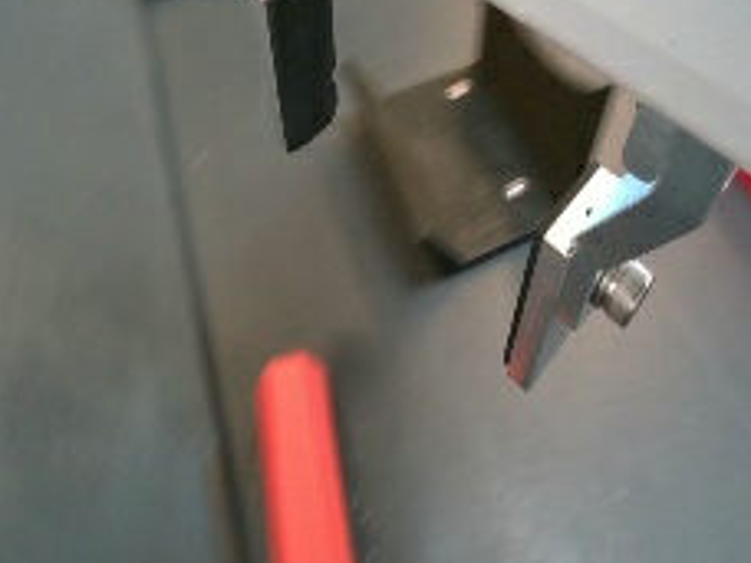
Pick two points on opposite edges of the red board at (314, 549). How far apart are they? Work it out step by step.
True span ~ 3.2 cm
Opposite edges: (273, 554), (351, 546)
Span in pixels = sqrt((351 - 273)**2 + (554 - 546)**2) = 78 px
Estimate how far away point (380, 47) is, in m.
0.388
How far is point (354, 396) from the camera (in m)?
0.267
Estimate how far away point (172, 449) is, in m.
0.227
